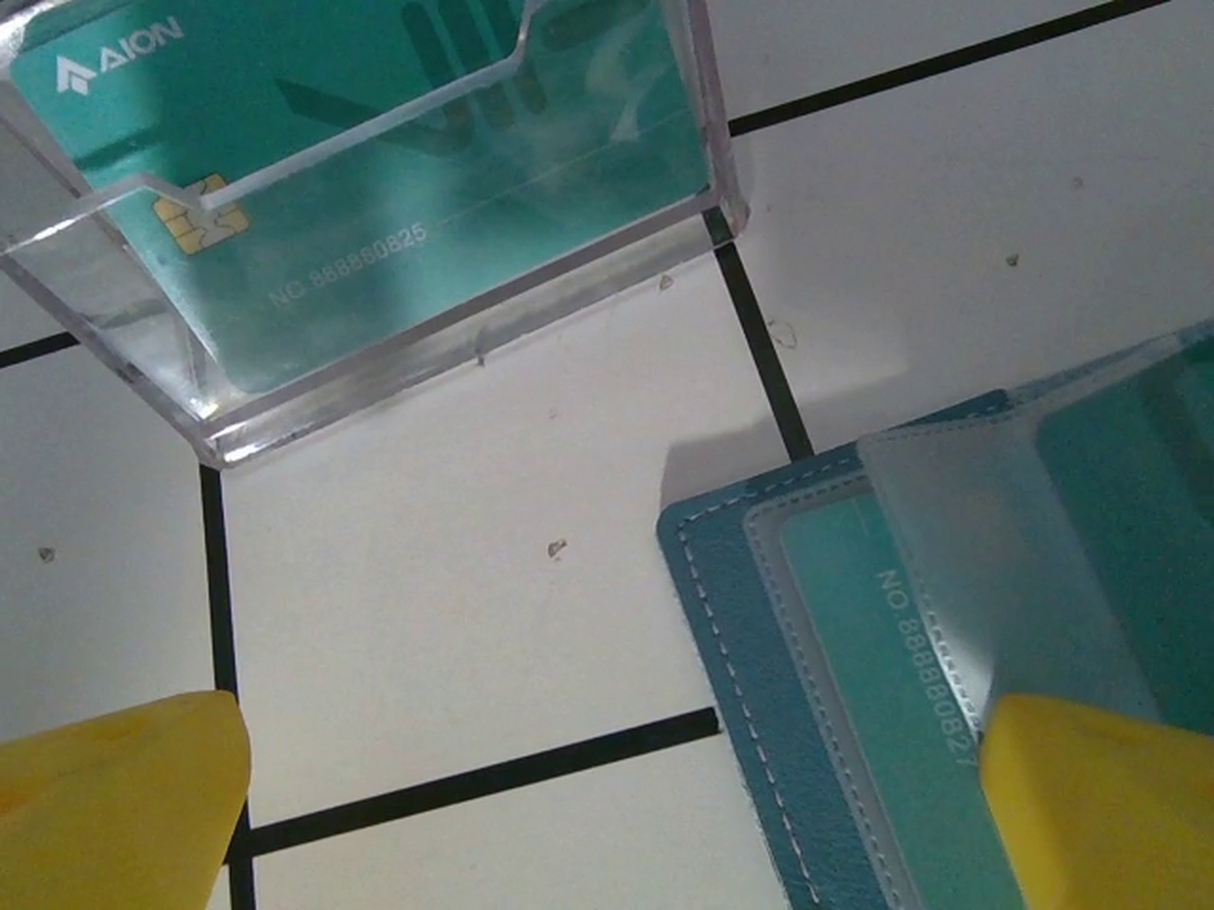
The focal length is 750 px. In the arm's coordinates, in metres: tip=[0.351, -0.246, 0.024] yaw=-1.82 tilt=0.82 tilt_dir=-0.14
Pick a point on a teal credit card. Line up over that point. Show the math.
Teal credit card: pixel (892, 730)
Spot straight below the gripper: (627, 732)
Gap right in the image ≈ 0.036 m
Gap up in the image ≈ 0.000 m
Image right, in the arm's axes = (cos(yaw), sin(yaw)) = (cos(-1.82), sin(-1.82)) = (-0.247, -0.969)
Image up, in the arm's axes = (-sin(yaw), cos(yaw)) = (0.969, -0.247)
Move = gap right · image right + gap up · image up = 0.036 · (-0.247, -0.969) + 0.000 · (0.969, -0.247) = (-0.009, -0.035) m
New position = tip + move = (0.351, -0.246) + (-0.009, -0.035) = (0.342, -0.281) m
Distance to move = √((-0.009)² + (-0.035)²) = 0.036 m
Lined up to begin with (within 0.02 m)? 0.036 ≥ 0.02, so no
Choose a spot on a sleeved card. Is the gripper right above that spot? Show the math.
Sleeved card: pixel (835, 607)
Spot straight below the gripper: (627, 732)
Gap right in the image ≈ 0.030 m
Gap up in the image ≈ 0.016 m
Image right, in the arm's axes = (cos(yaw), sin(yaw)) = (cos(-1.82), sin(-1.82)) = (-0.247, -0.969)
Image up, in the arm's axes = (-sin(yaw), cos(yaw)) = (0.969, -0.247)
Move = gap right · image right + gap up · image up = 0.030 · (-0.247, -0.969) + 0.016 · (0.969, -0.247) = (0.008, -0.033) m
New position = tip + move = (0.351, -0.246) + (0.008, -0.033) = (0.359, -0.279) m
Distance to move = √(0.008² + (-0.033)²) = 0.034 m
Lined up (within 0.02 m)? 0.034 ≥ 0.02, so no
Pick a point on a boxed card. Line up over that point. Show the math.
Boxed card: pixel (380, 116)
Spot straight below the gripper: (627, 732)
Gap right in the image ≈ -0.031 m
Gap up in the image ≈ 0.083 m
Image right, in the arm's axes = (cos(yaw), sin(yaw)) = (cos(-1.82), sin(-1.82)) = (-0.247, -0.969)
Image up, in the arm's axes = (-sin(yaw), cos(yaw)) = (0.969, -0.247)
Move = gap right · image right + gap up · image up = -0.031 · (-0.247, -0.969) + 0.083 · (0.969, -0.247) = (0.088, 0.010) m
New position = tip + move = (0.351, -0.246) + (0.088, 0.010) = (0.439, -0.236) m
Distance to move = √(0.088² + 0.010²) = 0.089 m
Lined up to begin with (within 0.02 m)? 0.089 ≥ 0.02, so no
